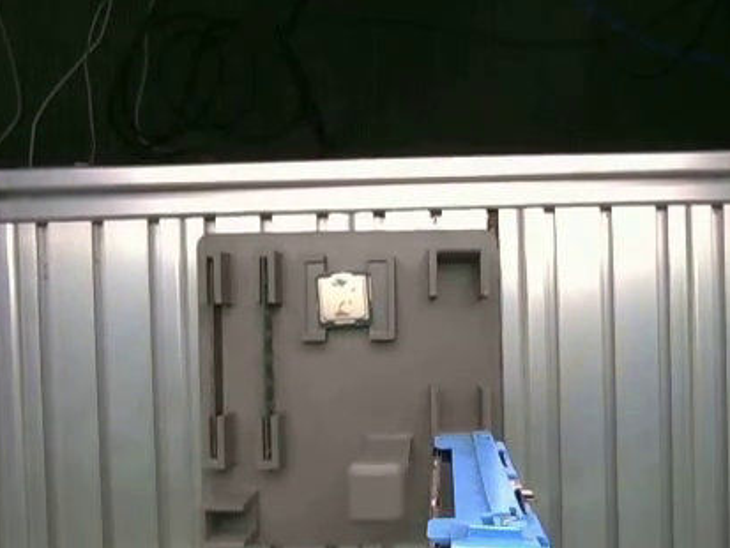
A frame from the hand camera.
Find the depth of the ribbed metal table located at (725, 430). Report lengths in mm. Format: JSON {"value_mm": 465}
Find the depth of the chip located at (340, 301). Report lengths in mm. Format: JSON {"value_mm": 477}
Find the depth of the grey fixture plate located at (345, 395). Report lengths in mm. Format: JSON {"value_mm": 484}
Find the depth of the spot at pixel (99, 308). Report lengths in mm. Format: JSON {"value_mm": 515}
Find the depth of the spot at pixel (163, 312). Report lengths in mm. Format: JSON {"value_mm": 510}
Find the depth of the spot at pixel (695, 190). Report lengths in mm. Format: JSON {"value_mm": 477}
